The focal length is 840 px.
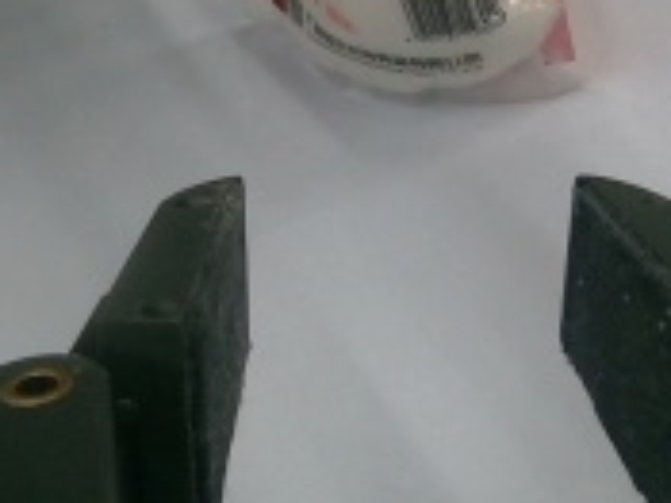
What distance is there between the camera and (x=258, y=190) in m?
0.245

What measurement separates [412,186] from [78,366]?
16.8 cm

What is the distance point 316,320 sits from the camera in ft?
0.712

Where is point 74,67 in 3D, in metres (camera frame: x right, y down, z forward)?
(-0.093, -0.066, 0.296)

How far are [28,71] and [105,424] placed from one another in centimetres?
26.5

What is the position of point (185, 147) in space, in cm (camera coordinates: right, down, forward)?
(-4.7, -3.3, 26.0)

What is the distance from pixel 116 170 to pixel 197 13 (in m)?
0.071

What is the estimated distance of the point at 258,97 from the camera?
265 mm

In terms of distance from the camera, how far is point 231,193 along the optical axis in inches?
4.27

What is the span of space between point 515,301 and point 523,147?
0.048 m

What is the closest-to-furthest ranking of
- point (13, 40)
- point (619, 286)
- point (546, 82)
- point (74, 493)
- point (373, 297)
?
point (74, 493) < point (619, 286) < point (373, 297) < point (546, 82) < point (13, 40)

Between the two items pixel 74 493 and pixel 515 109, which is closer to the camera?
pixel 74 493

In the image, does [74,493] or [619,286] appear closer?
[74,493]

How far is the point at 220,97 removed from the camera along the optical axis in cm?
26.9

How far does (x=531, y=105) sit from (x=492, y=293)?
0.206ft

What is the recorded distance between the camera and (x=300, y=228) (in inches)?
9.21

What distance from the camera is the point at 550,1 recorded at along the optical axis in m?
0.208

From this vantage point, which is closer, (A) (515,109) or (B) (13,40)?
(A) (515,109)

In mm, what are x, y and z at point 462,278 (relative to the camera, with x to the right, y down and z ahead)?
(32, 7, 213)

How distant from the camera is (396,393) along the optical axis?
0.658ft

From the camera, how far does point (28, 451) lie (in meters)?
0.063

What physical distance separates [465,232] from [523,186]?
0.068 ft

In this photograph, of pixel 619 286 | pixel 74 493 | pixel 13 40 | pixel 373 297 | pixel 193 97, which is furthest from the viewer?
pixel 13 40
